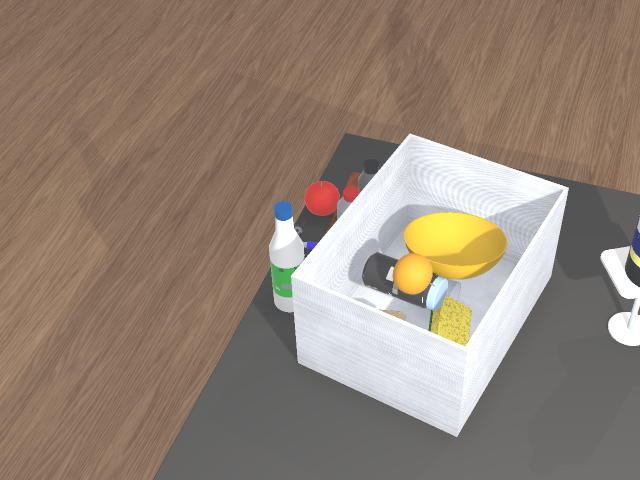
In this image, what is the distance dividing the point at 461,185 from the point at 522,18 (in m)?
2.228

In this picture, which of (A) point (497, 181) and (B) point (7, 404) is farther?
(B) point (7, 404)

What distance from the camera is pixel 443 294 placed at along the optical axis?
1618 millimetres

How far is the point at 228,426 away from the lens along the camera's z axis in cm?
157.8

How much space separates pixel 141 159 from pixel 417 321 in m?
1.764

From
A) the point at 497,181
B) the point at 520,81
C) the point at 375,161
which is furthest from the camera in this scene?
the point at 520,81

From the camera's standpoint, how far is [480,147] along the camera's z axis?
3.237 metres

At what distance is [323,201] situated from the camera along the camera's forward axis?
1.875 metres

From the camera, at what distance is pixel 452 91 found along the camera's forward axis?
3.459 metres

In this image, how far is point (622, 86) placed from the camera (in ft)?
11.313

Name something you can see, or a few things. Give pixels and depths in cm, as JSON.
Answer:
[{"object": "jar", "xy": [384, 282], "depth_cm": 161.9}, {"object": "bottle", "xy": [284, 256], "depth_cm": 164.6}]

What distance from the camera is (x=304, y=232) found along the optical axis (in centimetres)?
188.9

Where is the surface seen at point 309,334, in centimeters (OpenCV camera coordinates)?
(-1.7, 15.5, 158.9)

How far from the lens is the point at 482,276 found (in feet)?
5.867

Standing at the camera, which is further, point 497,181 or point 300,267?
point 497,181

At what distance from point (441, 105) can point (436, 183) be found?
5.500ft

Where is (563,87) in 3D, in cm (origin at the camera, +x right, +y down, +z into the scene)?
(86.7, -54.3, 345.5)

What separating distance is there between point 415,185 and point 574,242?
0.325 meters
